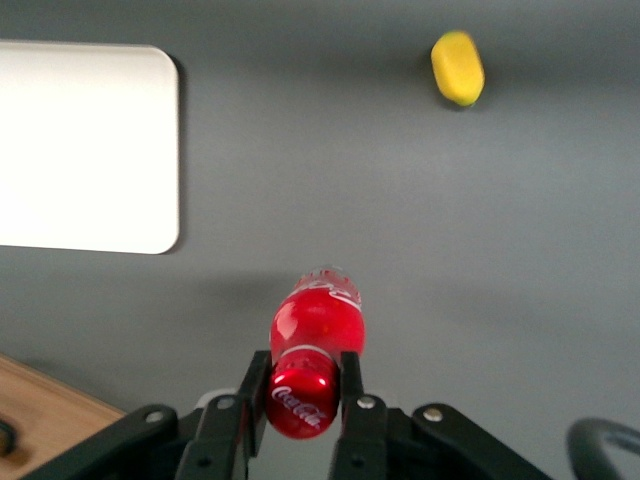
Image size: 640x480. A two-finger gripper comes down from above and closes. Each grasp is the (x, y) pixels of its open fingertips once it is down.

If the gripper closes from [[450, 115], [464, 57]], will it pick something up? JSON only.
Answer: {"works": false, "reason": "finger_hits_object"}

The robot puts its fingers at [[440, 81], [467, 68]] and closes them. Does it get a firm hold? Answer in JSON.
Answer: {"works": false, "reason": "too_narrow"}

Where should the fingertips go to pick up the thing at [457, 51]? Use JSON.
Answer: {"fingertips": [[419, 88], [487, 58]]}

